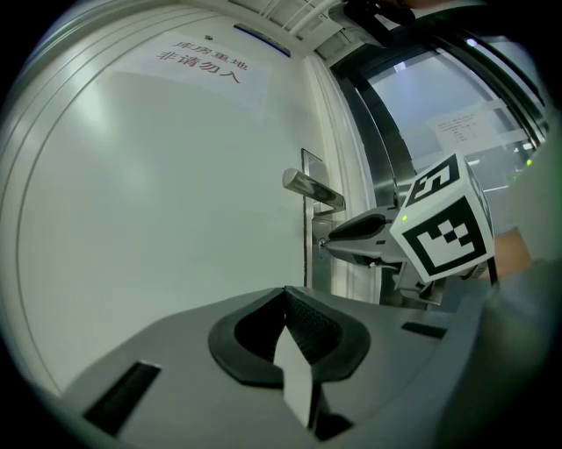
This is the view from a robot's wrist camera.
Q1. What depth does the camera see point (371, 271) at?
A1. The image puts point (371, 271) at a depth of 0.277m.

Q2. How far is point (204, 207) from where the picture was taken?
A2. The depth at point (204, 207) is 0.136m.

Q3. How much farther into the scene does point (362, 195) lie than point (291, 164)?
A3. The additional distance from the camera to point (362, 195), beyond point (291, 164), is 0.074m.

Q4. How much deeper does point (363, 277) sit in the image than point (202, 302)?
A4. Relative to point (202, 302), point (363, 277) is further back by 0.144m.

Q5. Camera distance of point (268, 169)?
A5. In camera coordinates, point (268, 169) has a depth of 0.197m.

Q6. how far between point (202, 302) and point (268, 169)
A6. The distance separating point (202, 302) and point (268, 169) is roughly 0.197m.

